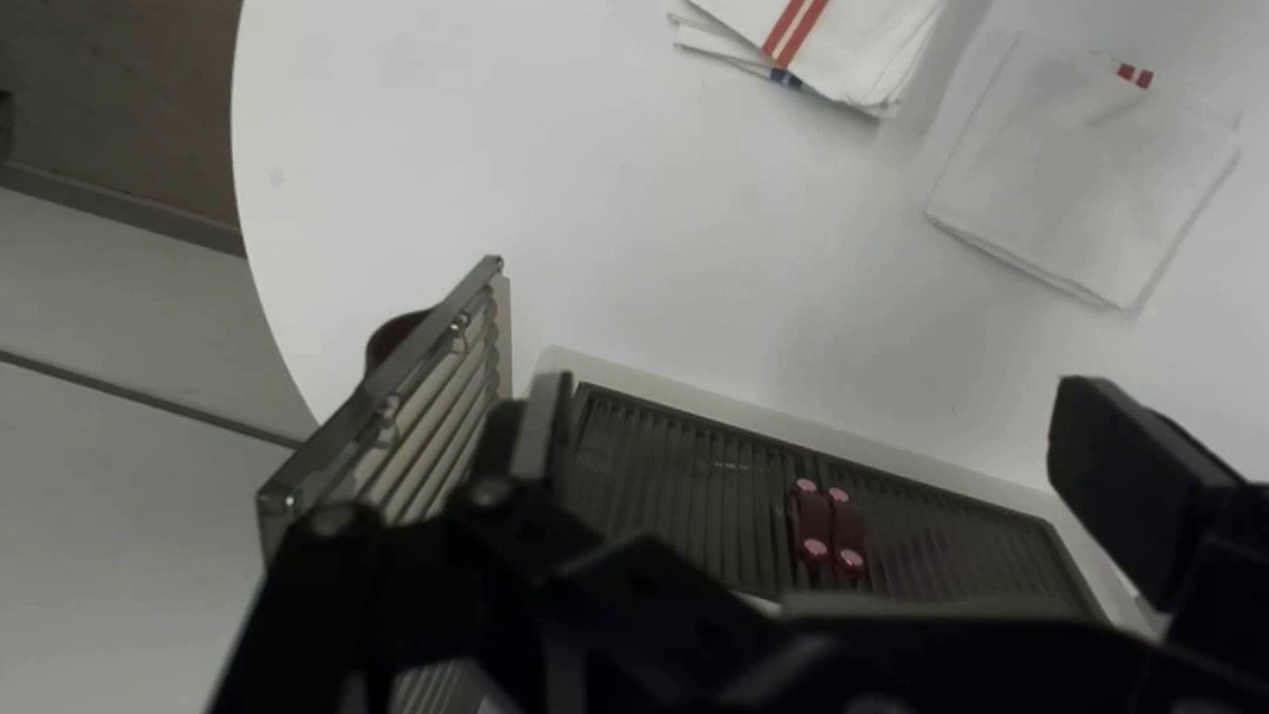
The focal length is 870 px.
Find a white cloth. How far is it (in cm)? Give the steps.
Pixel: (1090, 156)
Edge pixels: (970, 115), (1190, 222)
Span in the image = √((1190 - 970)² + (222 - 115)²) = 245 px
Real span ≈ 17.8 cm
Distance = focal length · real span / span in the image = 870 · 17.8 / 245 = 63.2 cm
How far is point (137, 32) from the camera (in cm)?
151.0
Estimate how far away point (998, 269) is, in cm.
68.7
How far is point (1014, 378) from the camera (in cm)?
71.7
